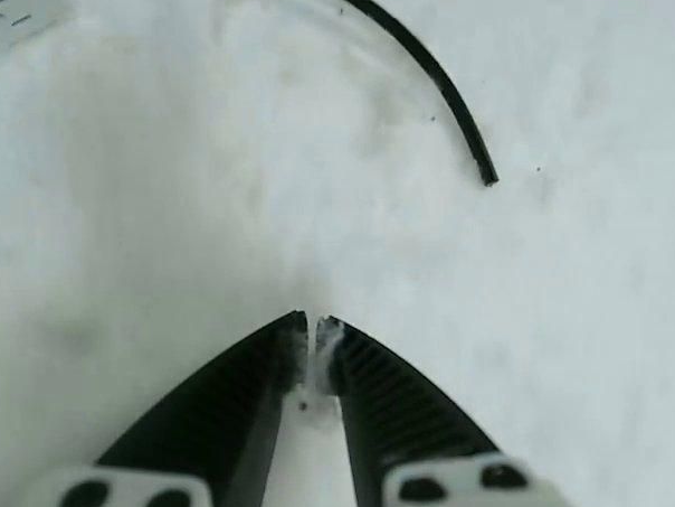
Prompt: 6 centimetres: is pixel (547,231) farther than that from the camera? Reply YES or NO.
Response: YES

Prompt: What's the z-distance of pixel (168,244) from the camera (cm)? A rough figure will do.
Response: 15 centimetres

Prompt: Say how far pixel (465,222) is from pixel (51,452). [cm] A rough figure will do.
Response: 14 centimetres

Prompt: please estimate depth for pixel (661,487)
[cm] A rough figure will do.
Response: 14 centimetres

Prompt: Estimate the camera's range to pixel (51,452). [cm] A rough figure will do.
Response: 14 centimetres

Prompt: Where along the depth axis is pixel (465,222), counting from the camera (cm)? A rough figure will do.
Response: 15 centimetres

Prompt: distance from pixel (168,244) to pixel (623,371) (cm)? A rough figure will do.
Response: 14 centimetres

